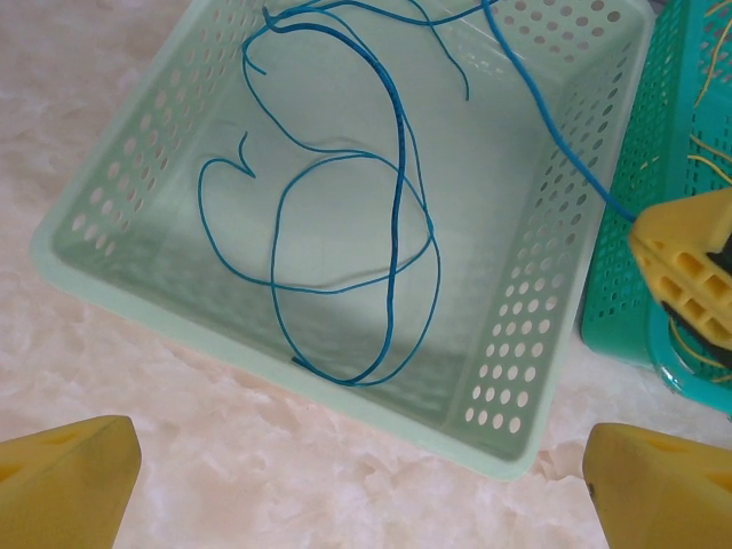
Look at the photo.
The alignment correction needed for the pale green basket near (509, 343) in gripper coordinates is 92 mm right and 88 mm down.
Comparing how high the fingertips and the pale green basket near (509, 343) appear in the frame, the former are lower.
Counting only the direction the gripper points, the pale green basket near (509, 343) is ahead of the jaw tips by 166 mm.
